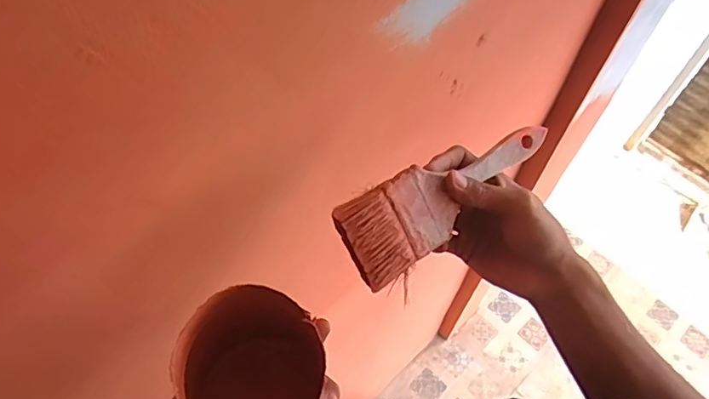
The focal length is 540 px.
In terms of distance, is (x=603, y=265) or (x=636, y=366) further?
(x=603, y=265)

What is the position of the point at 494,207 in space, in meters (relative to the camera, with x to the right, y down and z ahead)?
(0.107, 0.006, 0.409)

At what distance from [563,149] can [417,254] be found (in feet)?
3.752

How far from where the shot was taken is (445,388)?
2119 millimetres

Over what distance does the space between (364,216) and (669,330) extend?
2375mm

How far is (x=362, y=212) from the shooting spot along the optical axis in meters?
0.374

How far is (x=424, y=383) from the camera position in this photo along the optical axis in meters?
2.125

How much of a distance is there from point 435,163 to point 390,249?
0.278 ft

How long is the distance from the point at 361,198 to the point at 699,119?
2.684 metres

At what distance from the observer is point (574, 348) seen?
1.412ft

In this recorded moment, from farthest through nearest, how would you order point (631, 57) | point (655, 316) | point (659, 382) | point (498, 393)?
1. point (655, 316)
2. point (498, 393)
3. point (631, 57)
4. point (659, 382)

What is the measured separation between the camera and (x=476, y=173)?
42.0 cm

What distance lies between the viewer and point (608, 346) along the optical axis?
423mm

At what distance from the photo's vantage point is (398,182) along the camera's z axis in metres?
0.393

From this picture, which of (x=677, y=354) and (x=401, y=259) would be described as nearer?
(x=401, y=259)

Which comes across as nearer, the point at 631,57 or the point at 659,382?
the point at 659,382

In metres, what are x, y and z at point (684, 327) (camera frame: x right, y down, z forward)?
(1.404, 0.542, 2.282)

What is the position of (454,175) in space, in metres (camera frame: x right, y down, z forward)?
(0.074, -0.018, 0.399)

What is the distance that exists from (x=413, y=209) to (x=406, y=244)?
26mm

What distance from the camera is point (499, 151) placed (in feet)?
1.412

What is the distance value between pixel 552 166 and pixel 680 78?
1494 millimetres

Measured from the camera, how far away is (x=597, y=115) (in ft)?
4.235

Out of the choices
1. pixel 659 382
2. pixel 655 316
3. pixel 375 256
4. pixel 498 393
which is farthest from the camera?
pixel 655 316
